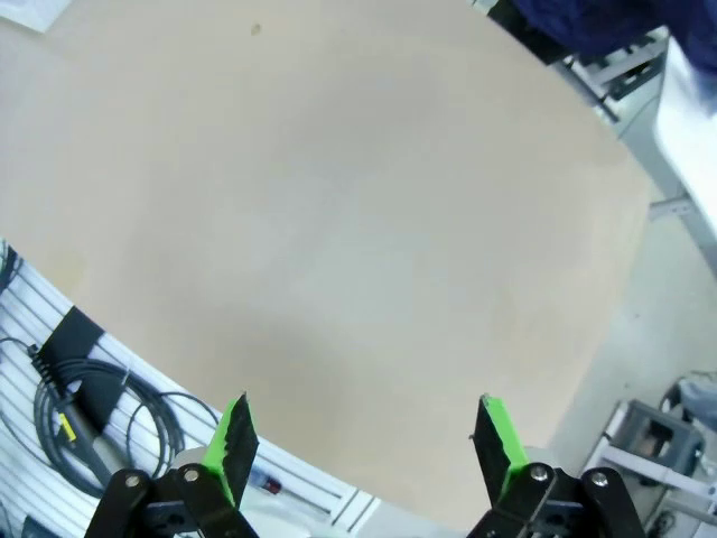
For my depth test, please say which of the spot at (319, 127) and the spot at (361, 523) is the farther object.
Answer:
The spot at (361, 523) is farther.
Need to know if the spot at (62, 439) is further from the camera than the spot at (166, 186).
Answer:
Yes.
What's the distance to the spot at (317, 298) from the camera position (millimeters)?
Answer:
The spot at (317, 298) sits about 399 millimeters away.
